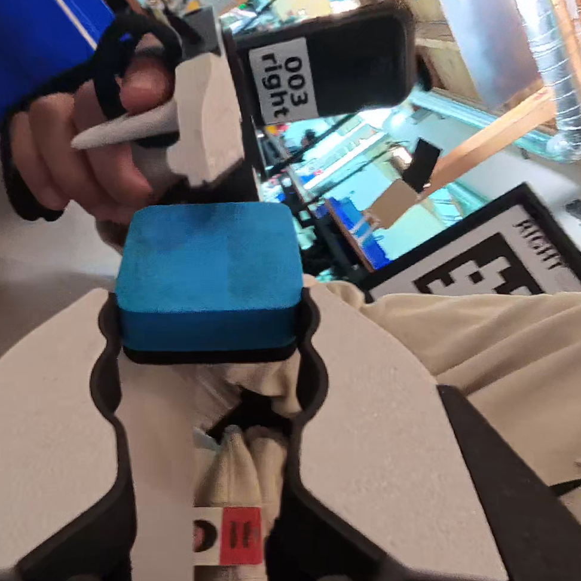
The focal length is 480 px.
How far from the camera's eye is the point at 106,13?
0.498 m

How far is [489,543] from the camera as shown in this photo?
0.067 meters

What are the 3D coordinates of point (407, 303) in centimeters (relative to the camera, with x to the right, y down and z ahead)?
(11.4, 1.7, 52.1)

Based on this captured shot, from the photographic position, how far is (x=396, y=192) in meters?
2.724

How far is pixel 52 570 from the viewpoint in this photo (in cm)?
5.7

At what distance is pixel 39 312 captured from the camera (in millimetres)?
277

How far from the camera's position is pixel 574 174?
17.383ft

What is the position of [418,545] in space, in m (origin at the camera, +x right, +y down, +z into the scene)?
(0.016, 0.034, 0.065)

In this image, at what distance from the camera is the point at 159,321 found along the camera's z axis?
0.120m

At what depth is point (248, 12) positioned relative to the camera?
394.7 centimetres

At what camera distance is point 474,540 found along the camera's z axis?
0.067 meters

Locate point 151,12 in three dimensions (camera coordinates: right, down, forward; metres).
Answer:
(-0.420, -0.808, 1.430)
